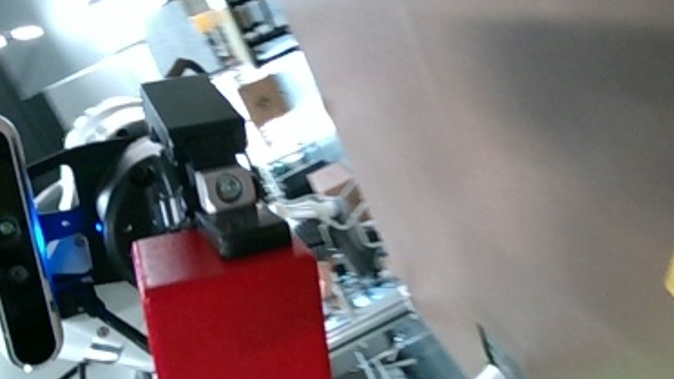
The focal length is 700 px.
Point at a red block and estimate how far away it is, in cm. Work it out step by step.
Pixel: (234, 325)
Edges: (150, 345), (321, 312)
Size in the image = sqrt((321 - 150)^2 + (345 - 312)^2) = 174 px
Actual size ≈ 6.0 cm
Distance from the camera = focal length * actual size / size in the image = 700 * 6.0 / 174 = 24.1 cm
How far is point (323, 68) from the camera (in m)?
1.18
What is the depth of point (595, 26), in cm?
35.8
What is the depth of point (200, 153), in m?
0.26
